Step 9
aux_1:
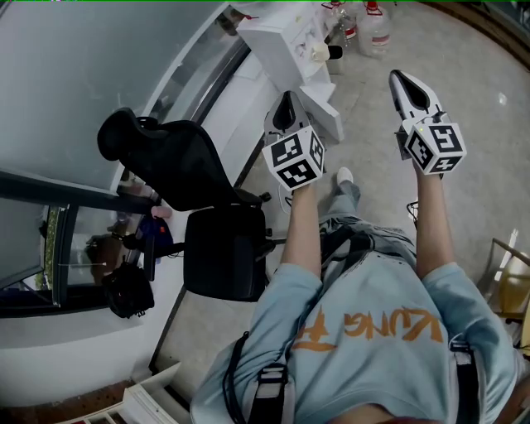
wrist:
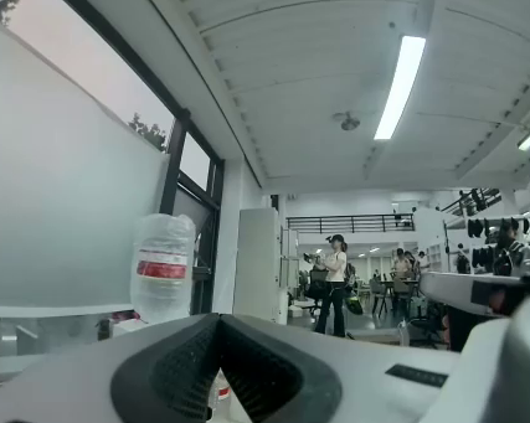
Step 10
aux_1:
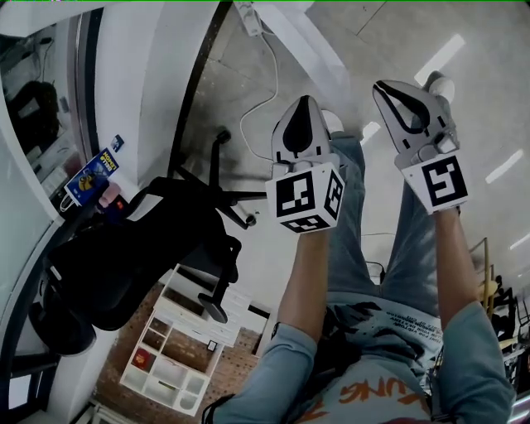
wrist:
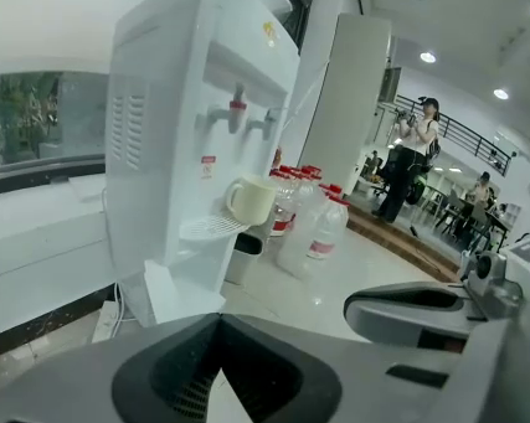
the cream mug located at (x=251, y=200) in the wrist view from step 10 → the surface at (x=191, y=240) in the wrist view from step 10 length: 146mm
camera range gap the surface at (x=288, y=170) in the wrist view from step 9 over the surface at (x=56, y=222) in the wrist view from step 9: 2806mm
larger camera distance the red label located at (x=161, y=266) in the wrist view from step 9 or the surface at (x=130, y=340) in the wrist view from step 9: the red label located at (x=161, y=266) in the wrist view from step 9
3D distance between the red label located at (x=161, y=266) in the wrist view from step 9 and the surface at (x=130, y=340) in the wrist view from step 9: 654mm
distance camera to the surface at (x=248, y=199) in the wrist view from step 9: 2650mm
